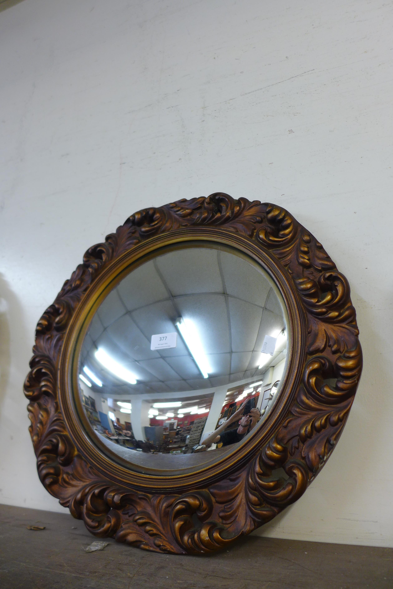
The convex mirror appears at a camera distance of 741 mm.
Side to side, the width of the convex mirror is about 555 mm.
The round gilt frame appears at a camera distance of 646 mm.
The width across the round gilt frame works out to 516 mm.
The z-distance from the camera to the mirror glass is 758 mm.
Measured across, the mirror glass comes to 363 mm.
